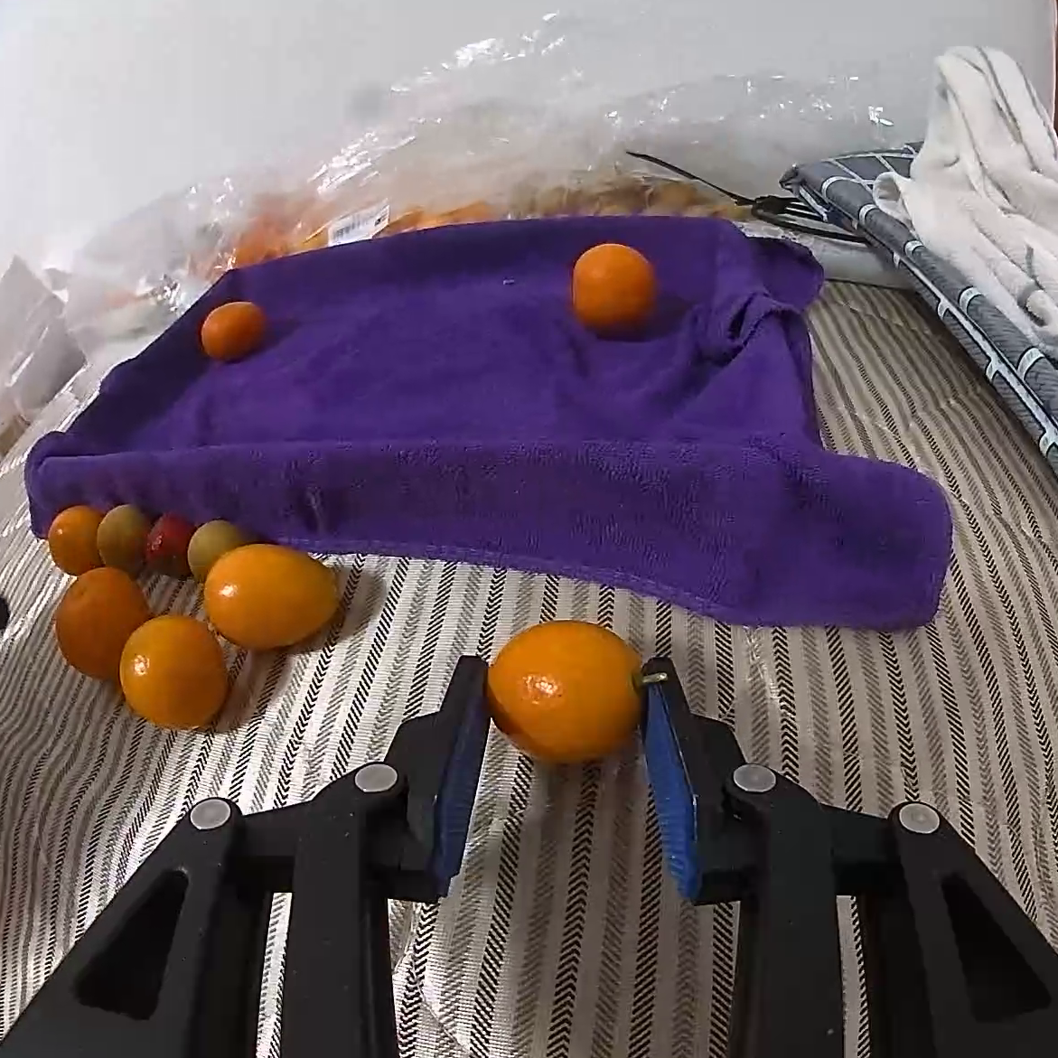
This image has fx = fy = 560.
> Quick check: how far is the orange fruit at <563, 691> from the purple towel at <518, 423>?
0.121 m
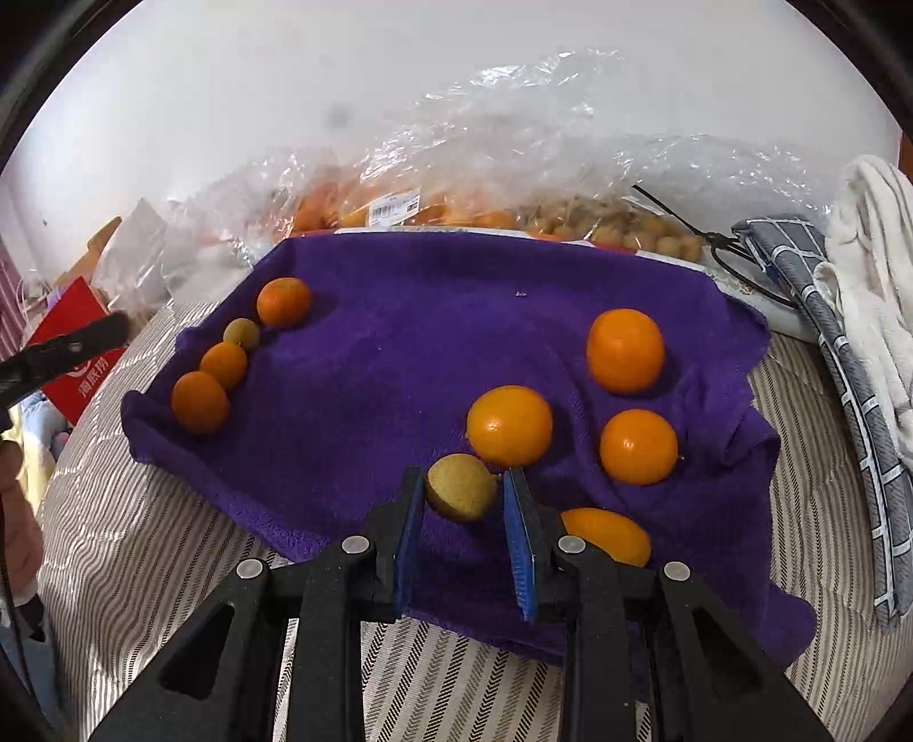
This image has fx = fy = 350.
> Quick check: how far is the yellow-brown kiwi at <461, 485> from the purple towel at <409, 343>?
0.115 m
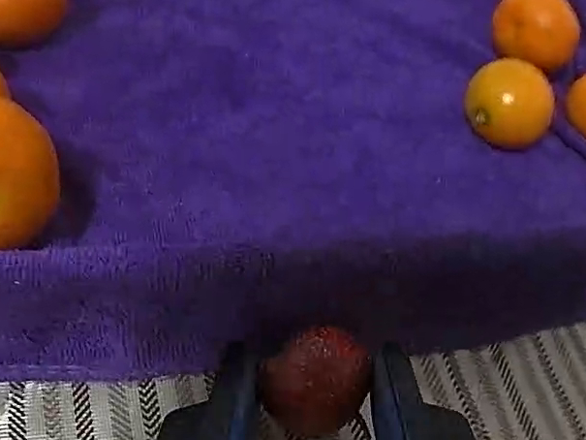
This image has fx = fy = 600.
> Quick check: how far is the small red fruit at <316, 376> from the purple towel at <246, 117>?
0.107 m
